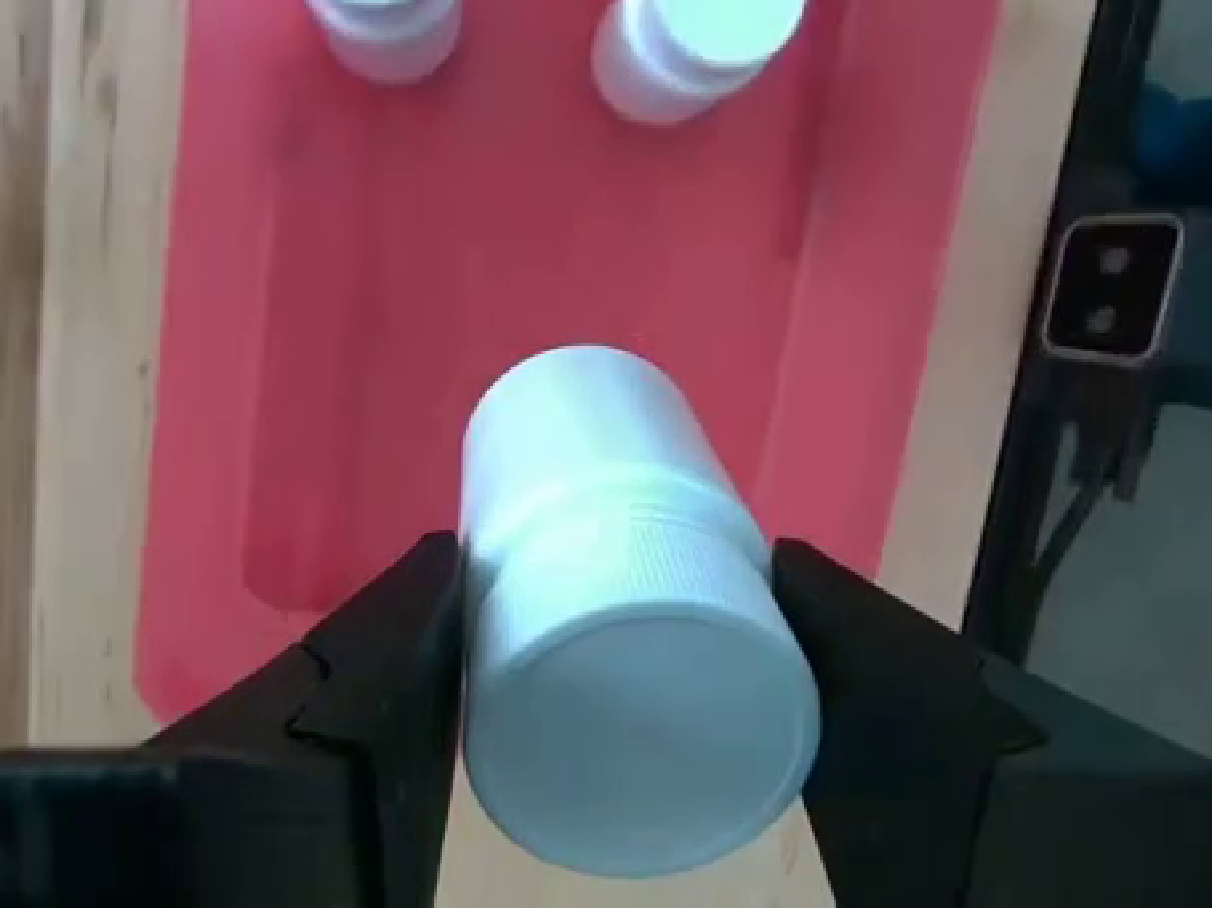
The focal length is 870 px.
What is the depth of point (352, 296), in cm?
26.6
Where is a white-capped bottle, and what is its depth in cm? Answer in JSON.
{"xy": [707, 14], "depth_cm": 19.4}
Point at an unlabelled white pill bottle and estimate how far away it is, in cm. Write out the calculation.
Pixel: (640, 685)
Endpoints: (469, 614), (775, 607)
Apparent size = √((775 − 469)² + (614 − 607)²) = 306 px
True size ≈ 3.1 cm
Distance = focal length × true size ÷ apparent size = 870 × 3.1 ÷ 306 = 8.8 cm
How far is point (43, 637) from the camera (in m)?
0.274
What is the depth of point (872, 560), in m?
0.228
